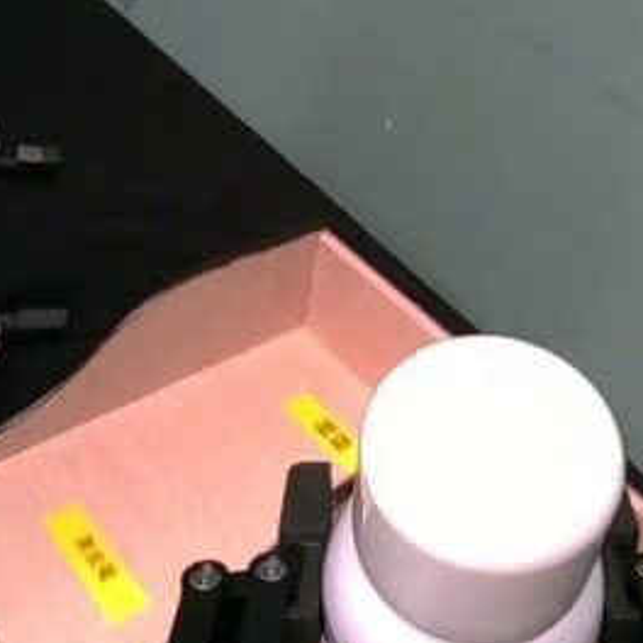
Operator: Determine the physical width of the white cap at pixel <490, 449>. Report lengths in centimetres. Answer in a sentence.
Robot: It measures about 3.1 cm.
Operator: Find the distance between the white cap at pixel <490, 449> and the camera. Report lengths in centimetres. Tell me briefly.
Robot: Roughly 12.1 cm from the viewpoint.
